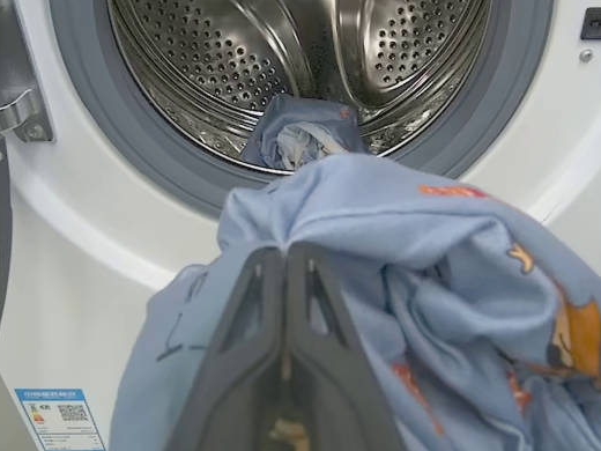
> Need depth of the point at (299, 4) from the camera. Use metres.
0.631 meters
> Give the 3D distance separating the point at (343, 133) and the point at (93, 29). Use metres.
0.240 meters
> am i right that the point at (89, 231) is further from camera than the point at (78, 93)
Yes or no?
Yes
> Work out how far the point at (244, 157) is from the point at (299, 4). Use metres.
0.234 meters
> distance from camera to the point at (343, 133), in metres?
0.505 meters
